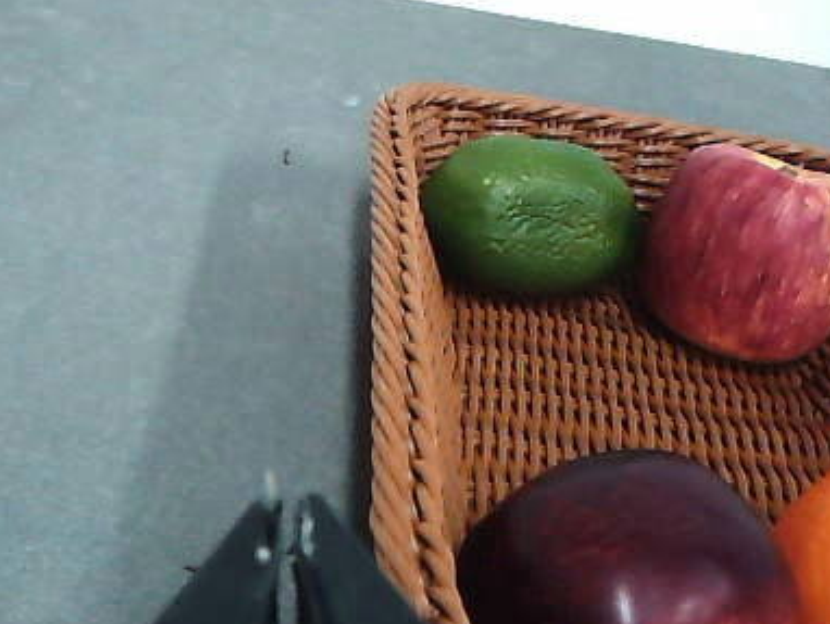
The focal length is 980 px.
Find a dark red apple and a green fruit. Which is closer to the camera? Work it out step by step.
Dark red apple: pixel (631, 592), depth ~ 19.1 cm
Green fruit: pixel (531, 209), depth ~ 34.0 cm
Depths: 19.1 < 34.0
Closer: dark red apple
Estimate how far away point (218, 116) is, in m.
0.501
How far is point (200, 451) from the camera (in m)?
0.298
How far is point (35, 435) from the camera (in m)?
0.293
